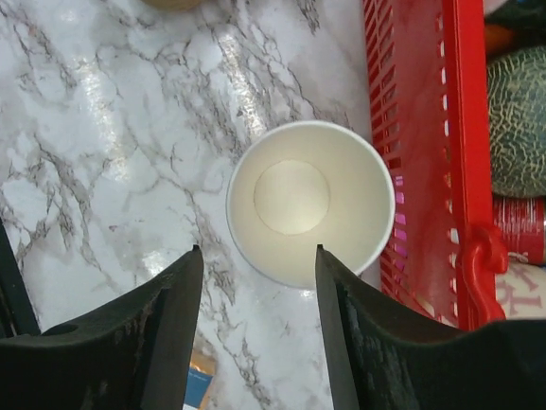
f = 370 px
the point at (280,401) depth estimate (inches): 16.4
the point at (377,30) depth (from camera) (inches): 13.7
the point at (57,25) depth (inches): 15.3
Euclidean distance the point at (280,401) to the point at (57,25) (inches): 18.7
the point at (102,146) distance from the point at (181,247) (inches): 5.4
